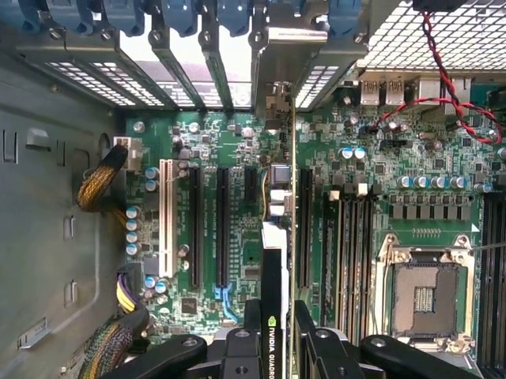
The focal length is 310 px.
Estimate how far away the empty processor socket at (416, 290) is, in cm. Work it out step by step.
True size ~ 7.7 cm
Edge pixels: (374, 290), (472, 291)
Size in the image = sqrt((472 - 374)**2 + (291 - 290)**2) = 98 px
Depth = focal length * true size / size in the image = 310 * 7.7 / 98 = 24.4 cm
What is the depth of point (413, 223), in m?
0.238
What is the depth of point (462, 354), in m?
0.238
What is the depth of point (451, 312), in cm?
24.0
